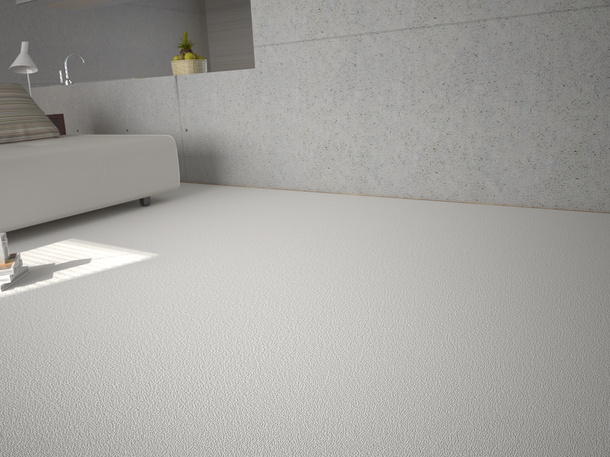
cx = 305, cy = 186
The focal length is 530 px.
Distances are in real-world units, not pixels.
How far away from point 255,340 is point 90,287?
39.3 inches

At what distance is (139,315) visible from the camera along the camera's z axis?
6.64 ft

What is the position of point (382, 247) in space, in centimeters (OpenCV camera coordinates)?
(40, 31, 271)

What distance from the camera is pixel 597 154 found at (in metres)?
3.10

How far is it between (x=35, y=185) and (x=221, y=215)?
116 cm

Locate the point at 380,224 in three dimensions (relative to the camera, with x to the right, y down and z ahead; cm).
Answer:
(46, 23, 316)

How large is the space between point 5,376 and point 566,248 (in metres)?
2.38

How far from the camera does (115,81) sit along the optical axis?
5.37 m

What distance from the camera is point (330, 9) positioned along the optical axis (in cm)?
389

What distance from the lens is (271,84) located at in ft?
14.1

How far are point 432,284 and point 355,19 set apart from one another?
229cm

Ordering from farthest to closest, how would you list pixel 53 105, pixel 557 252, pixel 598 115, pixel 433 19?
pixel 53 105 → pixel 433 19 → pixel 598 115 → pixel 557 252

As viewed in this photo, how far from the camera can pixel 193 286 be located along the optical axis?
7.54 ft

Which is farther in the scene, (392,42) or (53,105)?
(53,105)

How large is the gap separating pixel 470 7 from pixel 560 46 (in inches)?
23.6

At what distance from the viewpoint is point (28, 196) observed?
3.19 m

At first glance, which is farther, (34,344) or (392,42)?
(392,42)

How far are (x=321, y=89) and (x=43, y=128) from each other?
2376 millimetres

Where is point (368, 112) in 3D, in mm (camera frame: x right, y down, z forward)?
(467, -542, 3873)

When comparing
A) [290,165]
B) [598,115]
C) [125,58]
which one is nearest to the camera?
[598,115]

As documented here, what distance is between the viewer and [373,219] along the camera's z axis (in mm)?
3278

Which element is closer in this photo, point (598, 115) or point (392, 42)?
point (598, 115)

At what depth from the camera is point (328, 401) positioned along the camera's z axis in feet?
4.59
